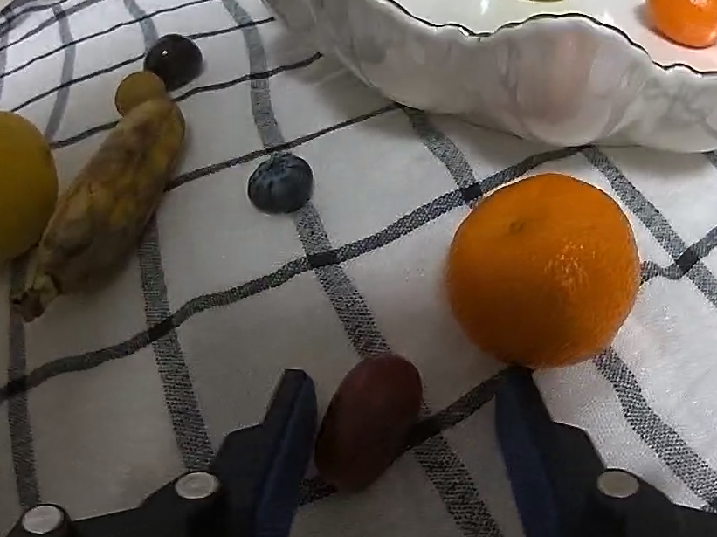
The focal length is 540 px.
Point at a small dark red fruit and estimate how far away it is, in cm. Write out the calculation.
Position in the image: (368, 430)
Opposite edges: (330, 403), (403, 440)
Size in the image = √((403 - 330)² + (440 - 403)²) = 82 px
True size ≈ 1.8 cm
Depth = focal length × true size / size in the image = 540 × 1.8 / 82 = 11.9 cm
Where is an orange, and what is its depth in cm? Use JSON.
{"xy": [541, 269], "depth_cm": 11.0}
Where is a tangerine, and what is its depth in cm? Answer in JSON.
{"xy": [687, 5], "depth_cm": 21.7}
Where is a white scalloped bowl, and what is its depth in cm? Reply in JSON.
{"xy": [538, 95], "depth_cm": 13.6}
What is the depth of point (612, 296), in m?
0.110
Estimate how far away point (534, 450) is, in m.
0.085
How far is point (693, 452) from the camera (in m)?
0.112
